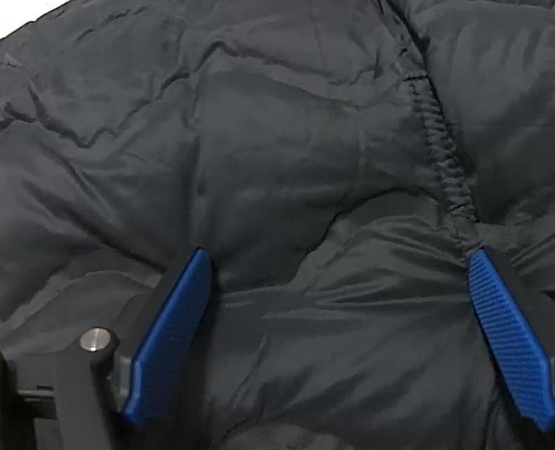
Question: What's the depth of the spot at pixel (317,442) in this frame (metres)?
Answer: ~0.099 metres

Question: What's the depth to the spot at pixel (243,16) (metres)?
Answer: ~0.142 metres

Question: Please verify whether the lens is less than 0.05 metres from the spot at pixel (122,283). (Y/N)
Answer: N

Question: Is the spot at pixel (446,67) out past 0.2 metres from the camera? (Y/N)
Answer: N

Question: Depth of the spot at pixel (249,371) from the viewer (metres)?
Answer: ~0.108 metres

Question: How far from the camera would you say the spot at pixel (79,299) is (metres)?
Answer: ~0.124 metres

Question: Distance of the spot at pixel (243,16) relative to the spot at pixel (249,371) (metres)?
Answer: ~0.120 metres

Question: So how far away from us is the spot at pixel (493,48) in this picture (metres)?
Answer: ~0.105 metres

